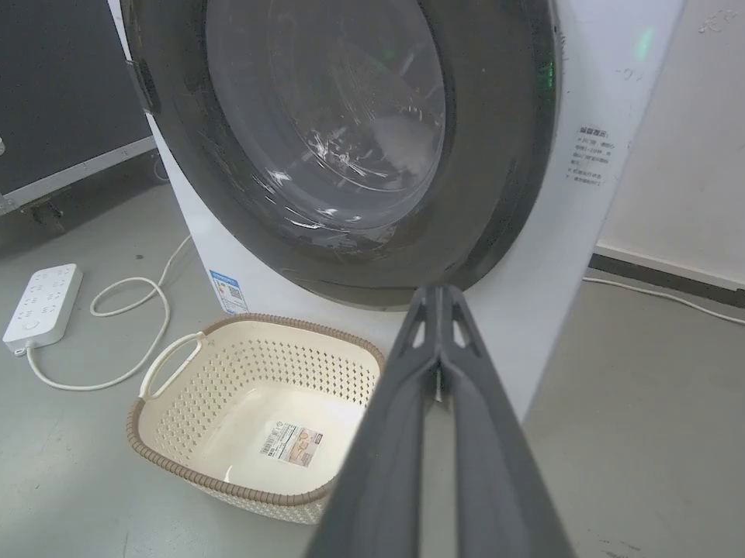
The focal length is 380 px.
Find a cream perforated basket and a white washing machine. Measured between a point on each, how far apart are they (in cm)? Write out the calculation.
Cream perforated basket: pixel (247, 423), depth ≈ 60.5 cm
White washing machine: pixel (395, 134), depth ≈ 41.0 cm
Gap across the image ≈ 46.7 cm
Depth gap = 60.5 - 41.0 = 19.5 cm
Distance = √(gap across the image² + depth gap²) = √(46.7² + 19.5²) = 50.6 cm
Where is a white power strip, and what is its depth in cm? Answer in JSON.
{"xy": [36, 328], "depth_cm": 71.2}
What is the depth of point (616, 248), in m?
0.906
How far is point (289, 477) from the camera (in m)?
0.544
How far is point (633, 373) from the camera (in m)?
0.718
